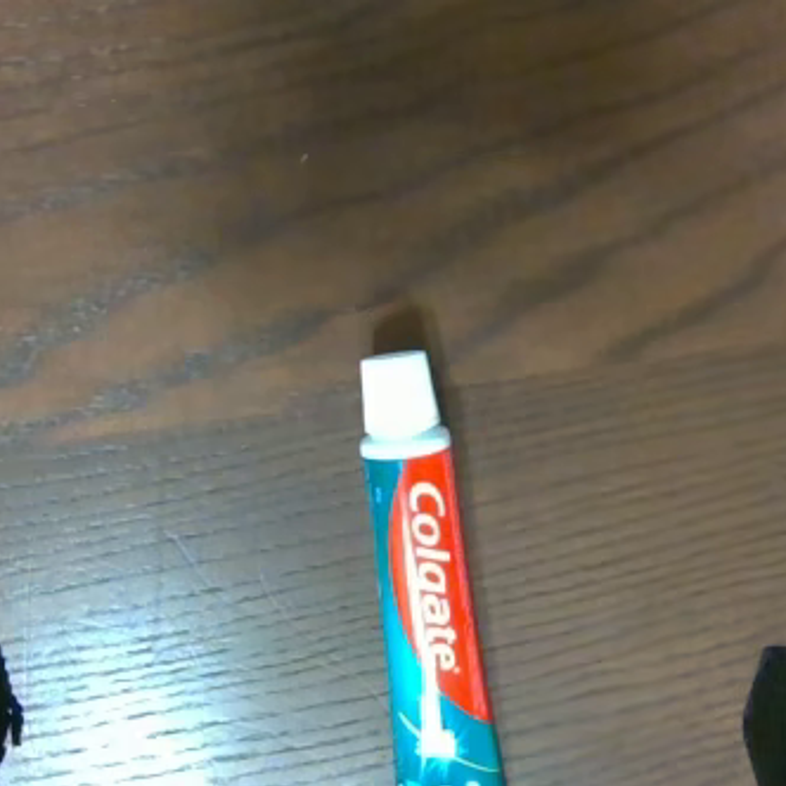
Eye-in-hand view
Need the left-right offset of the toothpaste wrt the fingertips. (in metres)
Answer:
0.021 right
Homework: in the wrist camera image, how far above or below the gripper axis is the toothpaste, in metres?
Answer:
0.092 down
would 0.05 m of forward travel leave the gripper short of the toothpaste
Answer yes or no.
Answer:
Yes
